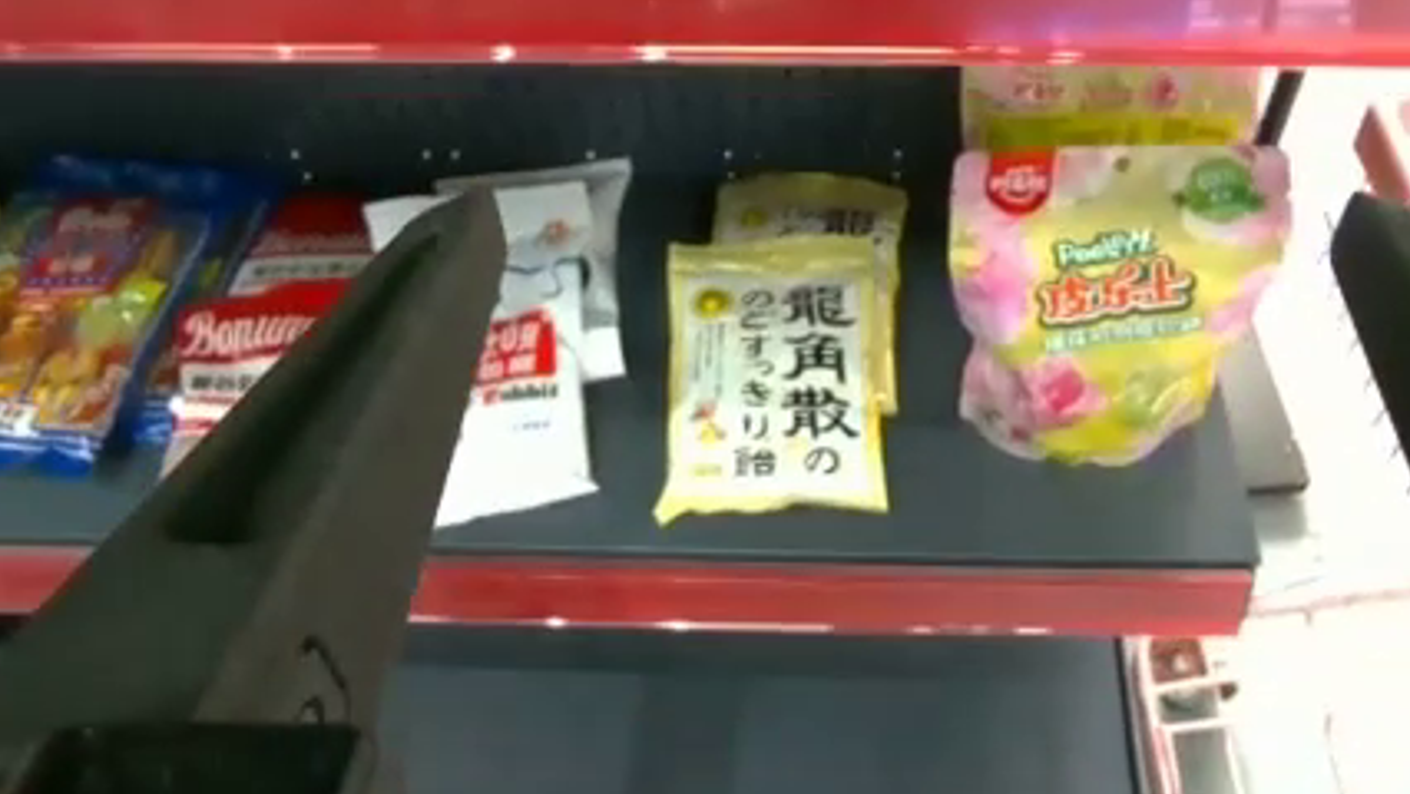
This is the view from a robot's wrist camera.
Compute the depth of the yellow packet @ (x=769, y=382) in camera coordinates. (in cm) 65.3 centimeters.
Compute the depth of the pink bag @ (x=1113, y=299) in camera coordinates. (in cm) 55.7 centimeters.
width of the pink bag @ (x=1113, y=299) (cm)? 15.3 centimeters.
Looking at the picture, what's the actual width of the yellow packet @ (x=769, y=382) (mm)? 118 millimeters.
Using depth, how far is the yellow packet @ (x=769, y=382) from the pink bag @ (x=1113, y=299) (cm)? 21.2 centimeters.
